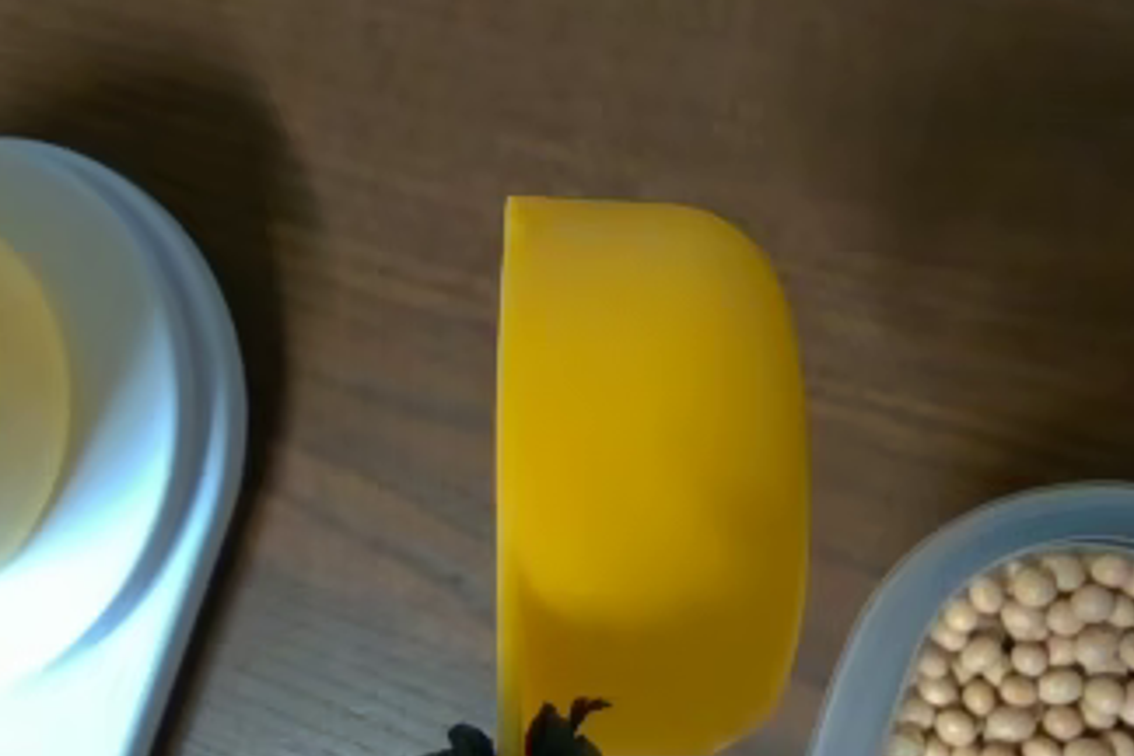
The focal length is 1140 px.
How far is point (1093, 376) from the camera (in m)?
0.252
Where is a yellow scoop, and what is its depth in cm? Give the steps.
Position in the image: (649, 362)
Endpoints: (498, 498), (803, 498)
Span in the image = 803 - 498 = 305 px
Actual span ~ 3.1 cm
Distance = focal length * actual span / span in the image = 1140 * 3.1 / 305 = 11.6 cm
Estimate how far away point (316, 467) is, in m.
0.294
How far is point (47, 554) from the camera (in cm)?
26.8
